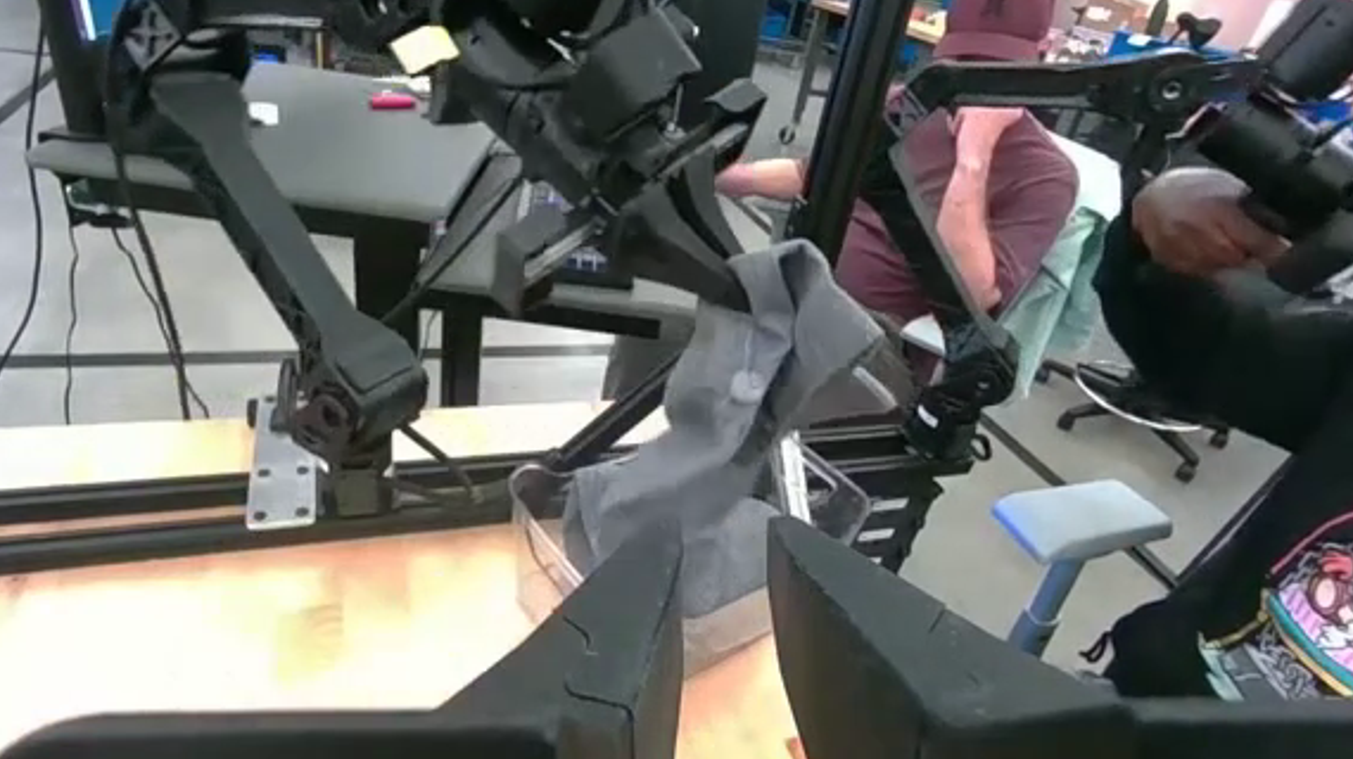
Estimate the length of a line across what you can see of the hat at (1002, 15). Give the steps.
Actual size ≈ 17.3 cm
Edge pixels: (948, 15), (1052, 15)
Size in pixels = 1052 − 948 = 104 px
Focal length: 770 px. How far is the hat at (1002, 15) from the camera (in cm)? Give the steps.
Distance from the camera = focal length × actual size ÷ size in pixels = 770 × 17.3 ÷ 104 = 128.1 cm
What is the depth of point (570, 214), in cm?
37.1
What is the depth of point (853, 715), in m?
0.074
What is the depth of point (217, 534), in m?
0.573
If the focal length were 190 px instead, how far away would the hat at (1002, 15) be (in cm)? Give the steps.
Distance from the camera = focal length × actual size ÷ size in pixels = 190 × 17.3 ÷ 104 = 31.6 cm
